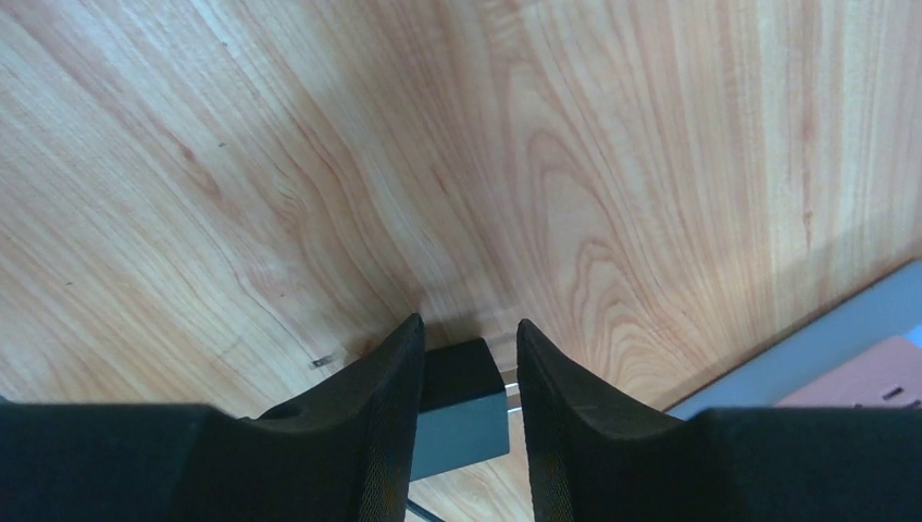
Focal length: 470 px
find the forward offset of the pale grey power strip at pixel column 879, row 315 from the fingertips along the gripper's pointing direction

31 millimeters

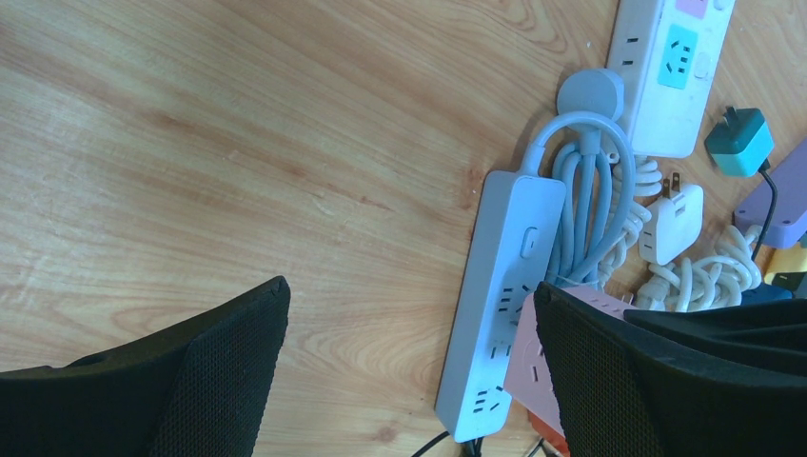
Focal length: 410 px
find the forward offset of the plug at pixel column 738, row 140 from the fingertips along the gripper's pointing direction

196 millimeters

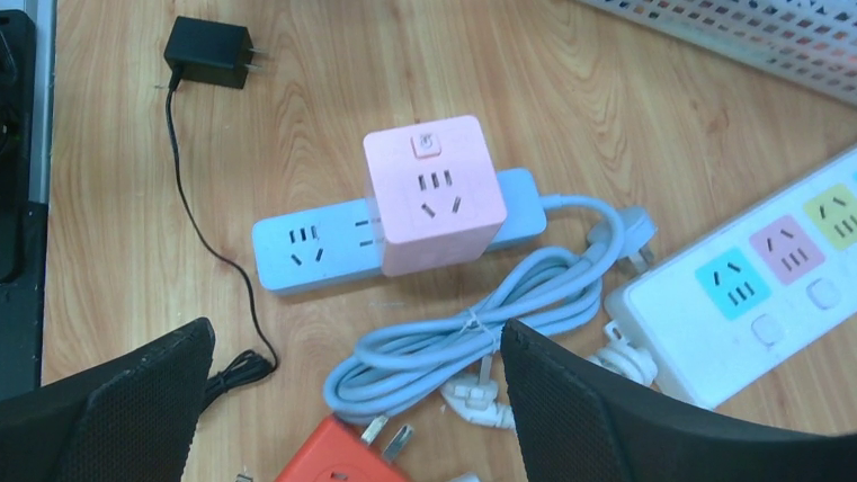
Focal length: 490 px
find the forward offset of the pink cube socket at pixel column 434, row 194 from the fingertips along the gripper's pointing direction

94 millimeters

